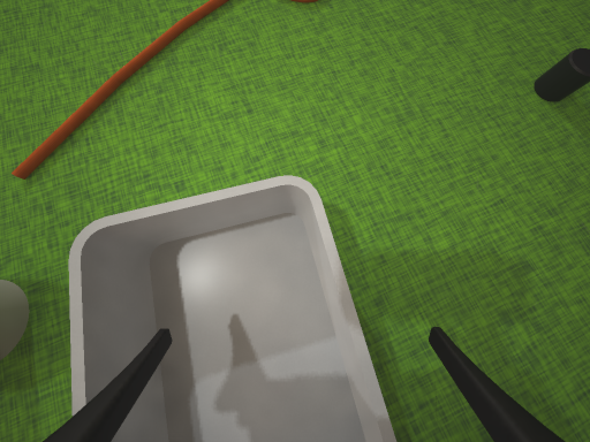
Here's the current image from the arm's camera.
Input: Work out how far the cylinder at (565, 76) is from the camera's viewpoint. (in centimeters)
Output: 15.2 cm
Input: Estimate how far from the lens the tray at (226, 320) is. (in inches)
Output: 4.8 in
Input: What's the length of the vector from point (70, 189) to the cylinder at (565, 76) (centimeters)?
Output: 33.9 cm
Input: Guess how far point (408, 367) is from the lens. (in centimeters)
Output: 12.1 cm
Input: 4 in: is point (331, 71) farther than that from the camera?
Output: yes
